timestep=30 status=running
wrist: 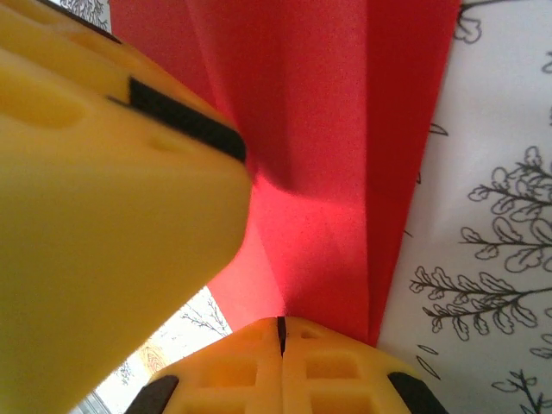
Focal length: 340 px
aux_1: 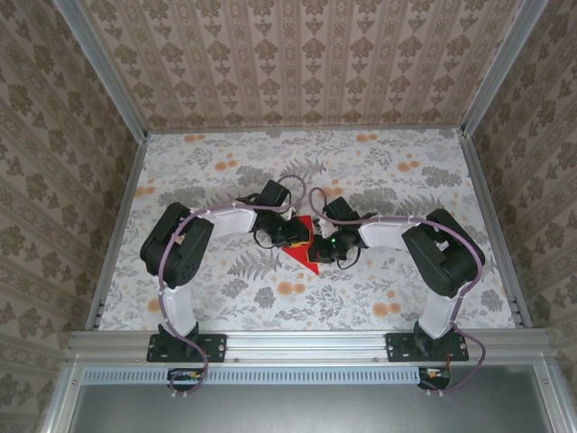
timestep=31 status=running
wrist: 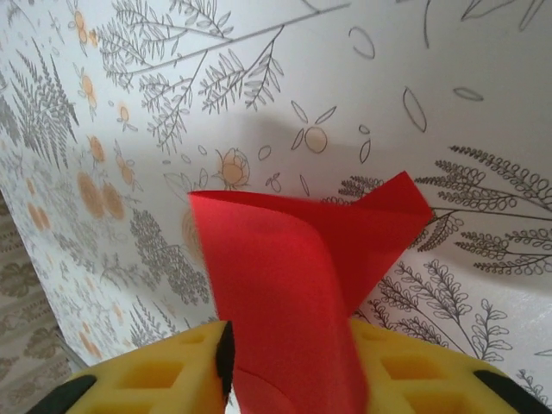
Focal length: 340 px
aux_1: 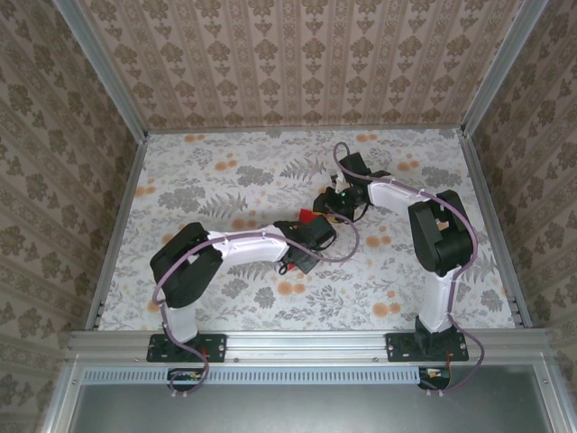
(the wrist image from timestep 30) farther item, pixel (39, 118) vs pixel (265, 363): Pixel (265, 363)
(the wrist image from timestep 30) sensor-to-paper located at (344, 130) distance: 6.4 centimetres
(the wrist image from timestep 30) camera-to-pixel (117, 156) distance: 3.0 centimetres
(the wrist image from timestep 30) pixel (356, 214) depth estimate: 6.8 centimetres
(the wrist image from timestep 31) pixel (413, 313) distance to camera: 11.7 centimetres
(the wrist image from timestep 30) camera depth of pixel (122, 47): 6.7 centimetres
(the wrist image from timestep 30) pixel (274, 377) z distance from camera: 6.3 centimetres
